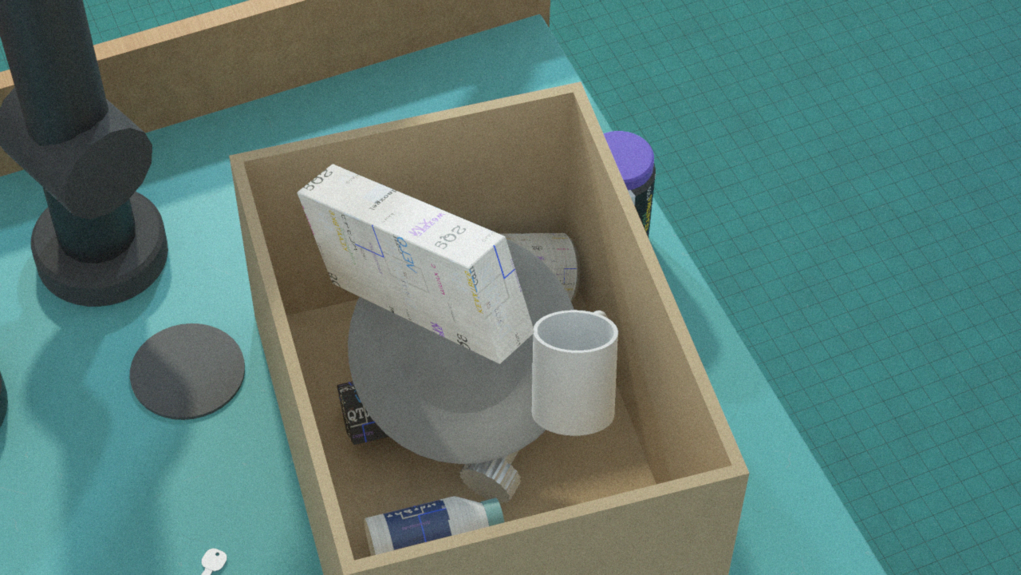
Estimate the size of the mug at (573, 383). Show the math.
Actual size ≈ 10.0 cm
Edge pixels: (573, 435), (575, 311)
Apparent size = √((575 − 573)² + (435 − 311)²) = 124 px
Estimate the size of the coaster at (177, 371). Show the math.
Actual size ≈ 10.0 cm
Edge pixels: (130, 371), (244, 371)
Apparent size = 244 − 130 = 114 px
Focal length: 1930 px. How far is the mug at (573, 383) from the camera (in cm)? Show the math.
Depth = focal length × actual size / apparent size = 1930 × 10.0 / 124 = 155.6 cm
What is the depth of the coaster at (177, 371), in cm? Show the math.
Depth = focal length × actual size / apparent size = 1930 × 10.0 / 114 = 169.3 cm
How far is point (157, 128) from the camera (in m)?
1.879
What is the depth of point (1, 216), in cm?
181.3
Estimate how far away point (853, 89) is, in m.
2.938
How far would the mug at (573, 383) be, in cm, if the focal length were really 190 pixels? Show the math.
Depth = focal length × actual size / apparent size = 190 × 10.0 / 124 = 15.3 cm
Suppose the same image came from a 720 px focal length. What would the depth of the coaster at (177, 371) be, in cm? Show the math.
Depth = focal length × actual size / apparent size = 720 × 10.0 / 114 = 63.2 cm
